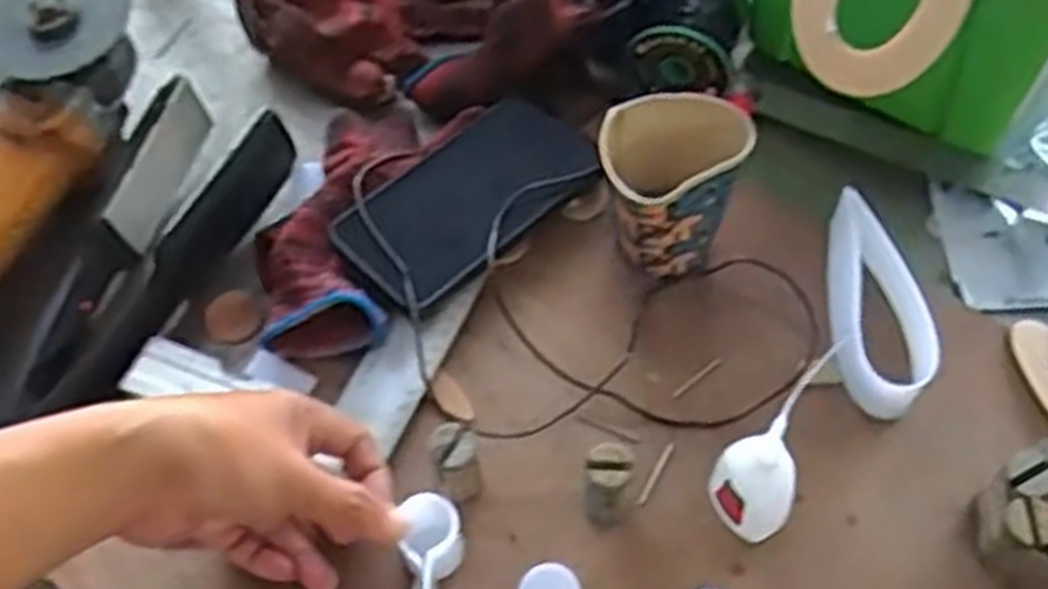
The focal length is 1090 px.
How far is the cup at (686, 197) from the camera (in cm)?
61.9
